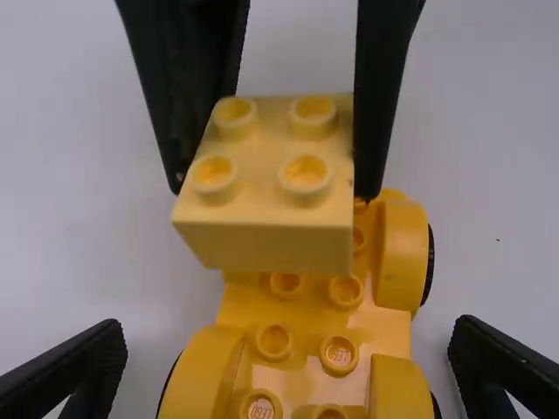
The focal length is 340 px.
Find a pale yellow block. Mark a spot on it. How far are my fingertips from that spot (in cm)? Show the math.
Where the fingertips would meet: at (288, 336), depth: about 9.5 cm
Pale yellow block: at (262, 248), depth: about 6.5 cm
Forward = object depth - fingertip depth = 6.5 - 9.5 = -3.0 cm
Right of the fingertips: about -0.5 cm
Down from the fingertips: about -2.8 cm
Straight-line distance = sqrt(forward^2 + right^2 + down^2) = sqrt((-3.0)^2 + (-0.5)^2 + (-2.8)^2) = 4.1 cm
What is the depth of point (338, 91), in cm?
17.7
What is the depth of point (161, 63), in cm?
6.0
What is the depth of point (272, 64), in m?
0.20
